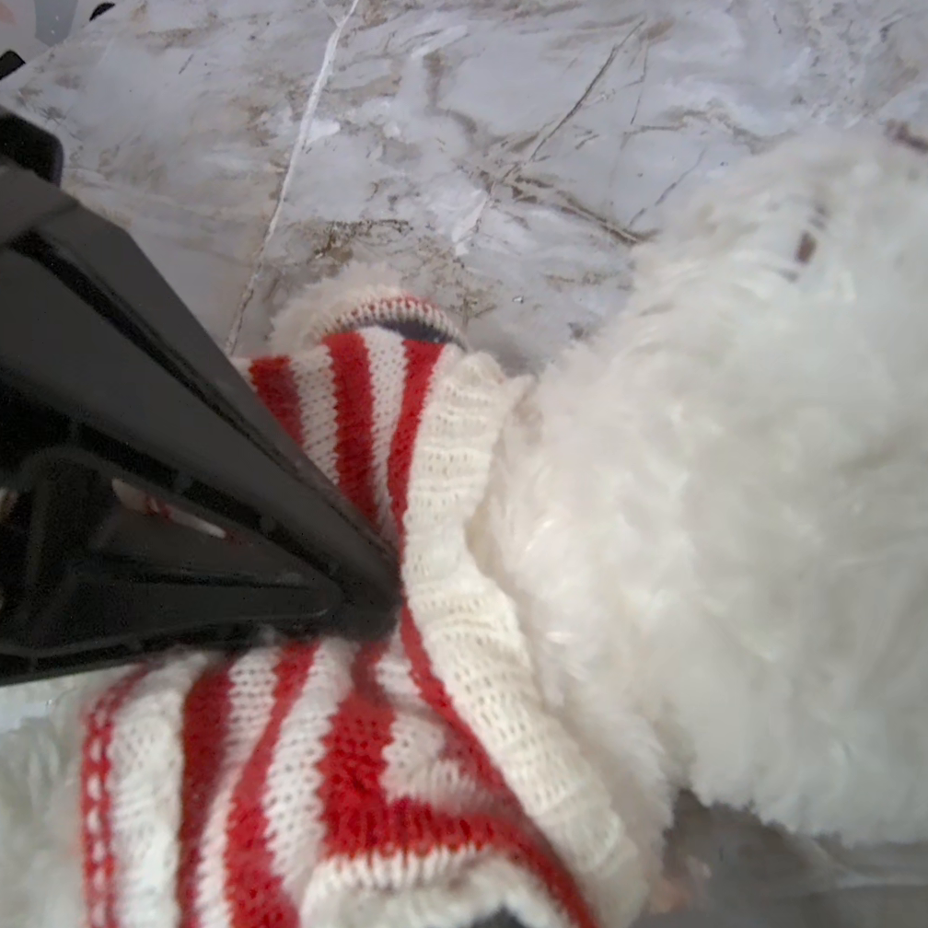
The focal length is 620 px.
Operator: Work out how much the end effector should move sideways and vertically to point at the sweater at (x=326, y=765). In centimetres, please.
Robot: 1.4 left, then 2.1 up
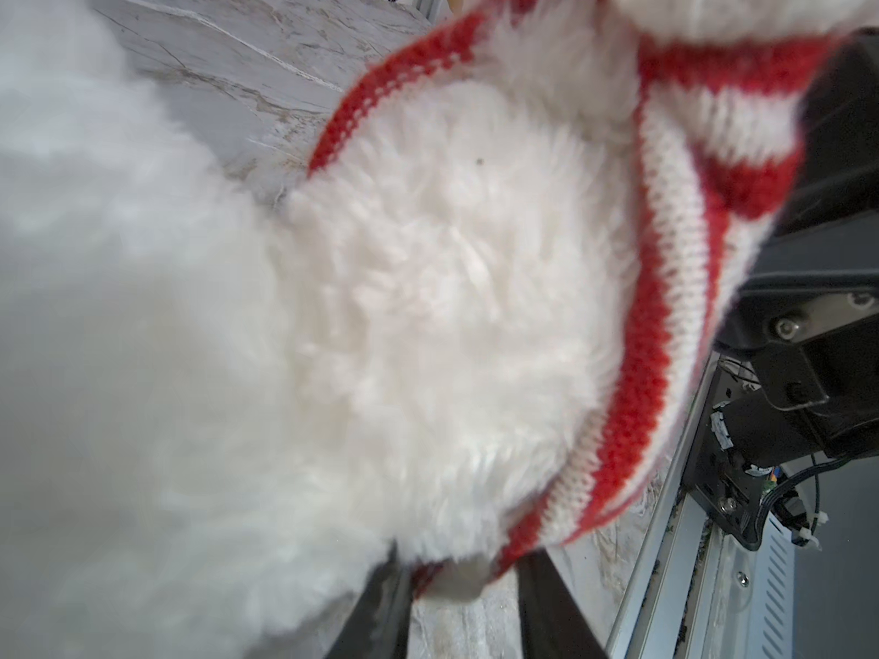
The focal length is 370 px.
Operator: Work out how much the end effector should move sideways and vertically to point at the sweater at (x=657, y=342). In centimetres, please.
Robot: 3.1 right, then 6.3 up
